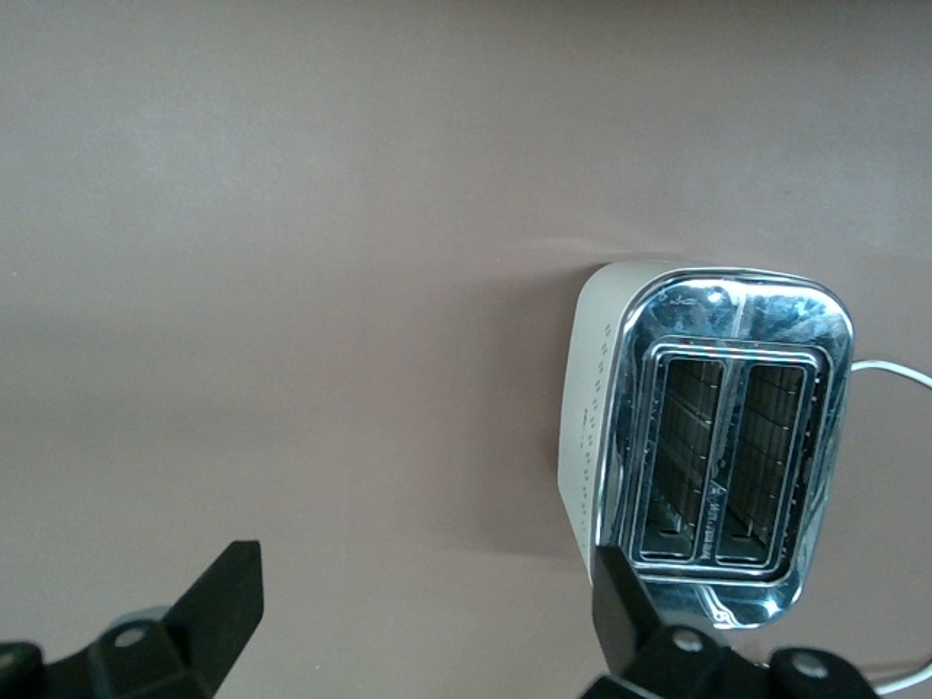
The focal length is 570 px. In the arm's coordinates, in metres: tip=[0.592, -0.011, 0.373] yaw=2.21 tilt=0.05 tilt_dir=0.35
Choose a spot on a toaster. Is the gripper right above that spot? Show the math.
Toaster: pixel (707, 386)
Spot straight below the gripper: (460, 349)
Offset right in the picture: about 0.163 m
Offset up in the picture: about 0.001 m
Picture right, in the arm's axes = (cos(yaw), sin(yaw)) = (cos(2.21), sin(2.21)) = (-0.597, 0.803)
Picture up, in the arm's axes = (-sin(yaw), cos(yaw)) = (-0.803, -0.597)
Move = offset right * picture right + offset up * picture up = 0.163 * (-0.597, 0.803) + 0.001 * (-0.803, -0.597) = (-0.098, 0.130) m
Goal = tip + move = (0.592, -0.011) + (-0.098, 0.130) = (0.494, 0.119) m
Length of the move = sqrt((-0.098)^2 + 0.130^2) = 0.163 m
Lined up (within 0.02 m)? 0.163 >= 0.02, so no
